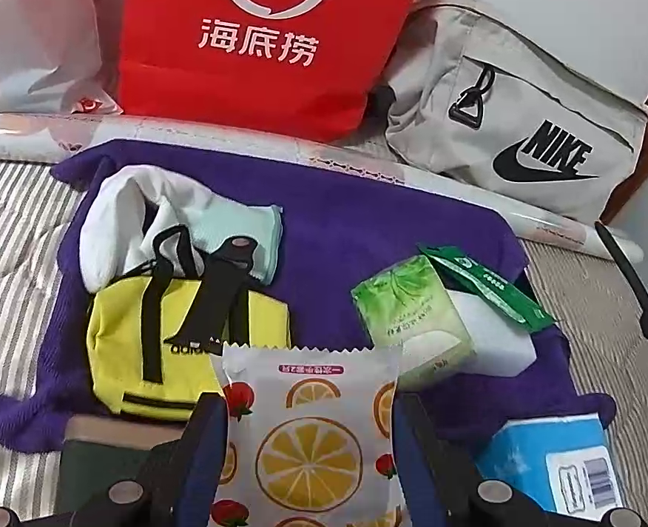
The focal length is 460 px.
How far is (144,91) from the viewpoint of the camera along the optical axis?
0.35 metres

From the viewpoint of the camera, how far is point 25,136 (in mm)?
272

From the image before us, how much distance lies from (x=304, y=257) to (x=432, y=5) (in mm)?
271

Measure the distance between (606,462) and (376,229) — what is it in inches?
9.44

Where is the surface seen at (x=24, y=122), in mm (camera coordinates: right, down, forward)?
(-220, -109, 274)

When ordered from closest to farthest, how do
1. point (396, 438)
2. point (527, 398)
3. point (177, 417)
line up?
1. point (396, 438)
2. point (177, 417)
3. point (527, 398)

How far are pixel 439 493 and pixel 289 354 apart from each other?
0.06 metres

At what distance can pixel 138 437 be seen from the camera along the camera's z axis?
0.15 meters

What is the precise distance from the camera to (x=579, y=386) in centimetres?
34.2

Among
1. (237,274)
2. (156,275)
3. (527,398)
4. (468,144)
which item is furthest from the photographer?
(468,144)

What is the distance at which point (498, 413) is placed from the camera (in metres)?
0.29

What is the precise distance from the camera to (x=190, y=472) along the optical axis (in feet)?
0.27

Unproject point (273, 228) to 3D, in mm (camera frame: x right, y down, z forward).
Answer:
(-34, -24, 307)

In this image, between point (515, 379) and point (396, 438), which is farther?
point (515, 379)

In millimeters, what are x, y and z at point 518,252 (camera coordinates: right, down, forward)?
(167, -11, 365)

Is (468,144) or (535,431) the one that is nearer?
(535,431)

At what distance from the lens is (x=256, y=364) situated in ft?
0.41

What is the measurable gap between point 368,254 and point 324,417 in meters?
0.23

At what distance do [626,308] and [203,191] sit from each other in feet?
1.60

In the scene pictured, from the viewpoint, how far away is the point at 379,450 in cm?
12.3

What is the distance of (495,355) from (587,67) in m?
0.48

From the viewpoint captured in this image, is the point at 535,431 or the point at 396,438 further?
the point at 535,431

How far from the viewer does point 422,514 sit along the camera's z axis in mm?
80
